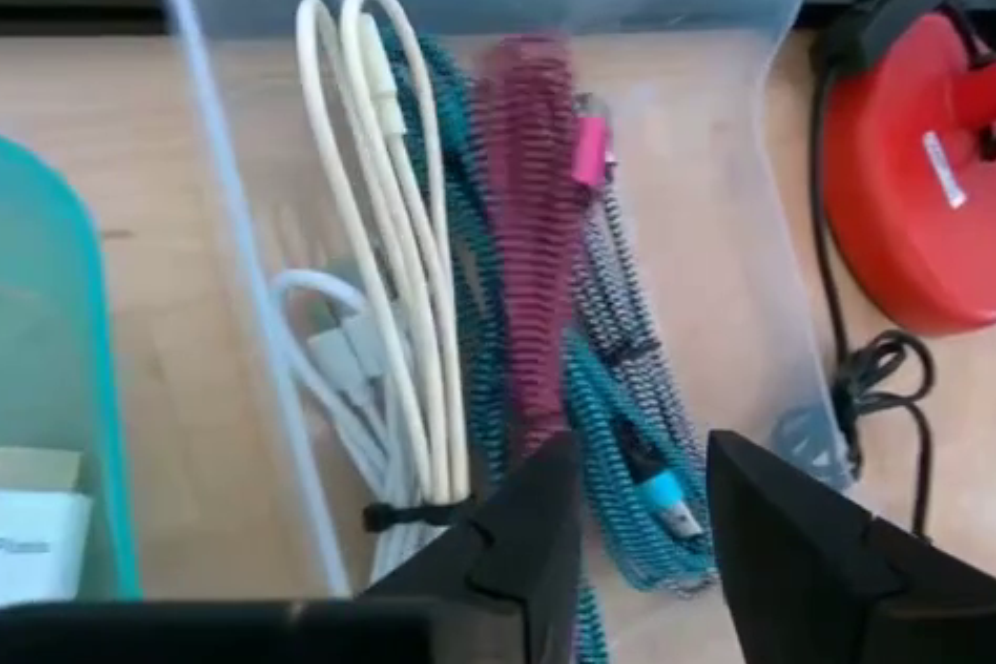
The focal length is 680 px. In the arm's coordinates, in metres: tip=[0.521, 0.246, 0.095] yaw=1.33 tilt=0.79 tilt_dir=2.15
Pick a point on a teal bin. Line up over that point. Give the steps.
Teal bin: at (5, 320)
Spot straight below the gripper: (459, 462)
Gap right in the image: about -0.092 m
Gap up in the image: about 0.027 m
Image right, in the arm's axes = (cos(yaw), sin(yaw)) = (cos(1.33), sin(1.33)) = (0.238, 0.971)
Image up, in the arm's axes = (-sin(yaw), cos(yaw)) = (-0.971, 0.238)
Move = gap right * image right + gap up * image up = -0.092 * (0.238, 0.971) + 0.027 * (-0.971, 0.238) = (-0.048, -0.083) m
Goal = tip + move = (0.521, 0.246) + (-0.048, -0.083) = (0.473, 0.163) m
Distance to move = sqrt((-0.048)^2 + (-0.083)^2) = 0.096 m
Lined up already (within 0.02 m)? 0.096 >= 0.02, so no
